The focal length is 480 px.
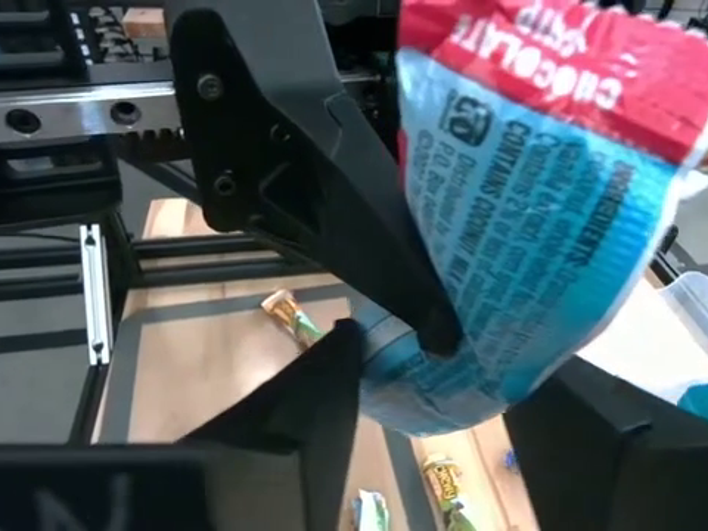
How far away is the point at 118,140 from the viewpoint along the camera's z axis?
4.84 inches

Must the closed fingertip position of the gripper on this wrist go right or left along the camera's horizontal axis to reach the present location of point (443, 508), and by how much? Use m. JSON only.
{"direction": "right", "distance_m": 0.060}

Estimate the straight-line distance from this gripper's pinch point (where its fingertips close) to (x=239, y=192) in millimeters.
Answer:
59

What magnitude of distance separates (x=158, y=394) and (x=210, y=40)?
1.616ft

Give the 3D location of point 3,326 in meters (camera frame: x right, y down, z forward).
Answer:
(-1.107, 0.194, 1.598)

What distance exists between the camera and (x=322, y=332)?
1.824ft

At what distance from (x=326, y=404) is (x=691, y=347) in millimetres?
661

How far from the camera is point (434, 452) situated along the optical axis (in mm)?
475

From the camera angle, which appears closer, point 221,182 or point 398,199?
point 398,199

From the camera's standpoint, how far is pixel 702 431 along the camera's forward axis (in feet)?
0.186

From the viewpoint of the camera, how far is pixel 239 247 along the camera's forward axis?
2.184 ft

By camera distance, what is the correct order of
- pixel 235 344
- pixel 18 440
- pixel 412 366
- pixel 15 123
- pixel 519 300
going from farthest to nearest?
pixel 18 440, pixel 235 344, pixel 15 123, pixel 412 366, pixel 519 300

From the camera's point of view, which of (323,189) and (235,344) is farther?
(235,344)

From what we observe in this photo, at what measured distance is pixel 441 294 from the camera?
7.1cm

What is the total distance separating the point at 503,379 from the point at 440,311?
0.57 inches

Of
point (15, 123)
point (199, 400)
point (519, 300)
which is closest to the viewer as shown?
point (519, 300)

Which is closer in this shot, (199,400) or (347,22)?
(347,22)

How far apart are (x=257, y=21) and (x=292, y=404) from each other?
70 mm

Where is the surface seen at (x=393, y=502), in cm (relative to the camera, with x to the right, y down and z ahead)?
(3.6, 21.8, 44.0)

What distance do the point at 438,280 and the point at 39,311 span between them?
1.892m

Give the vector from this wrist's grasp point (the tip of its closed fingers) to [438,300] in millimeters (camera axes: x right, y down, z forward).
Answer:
(-6, -13, -37)

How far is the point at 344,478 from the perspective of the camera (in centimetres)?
8.4

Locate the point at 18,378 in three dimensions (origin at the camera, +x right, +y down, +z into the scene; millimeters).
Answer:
(-971, 328, 1460)

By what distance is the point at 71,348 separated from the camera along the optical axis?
5.049 feet

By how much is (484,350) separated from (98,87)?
4.01 inches

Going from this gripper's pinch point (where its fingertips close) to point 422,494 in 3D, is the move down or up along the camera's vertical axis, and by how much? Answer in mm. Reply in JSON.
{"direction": "down", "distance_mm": 197}

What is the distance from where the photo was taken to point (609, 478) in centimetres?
5.9
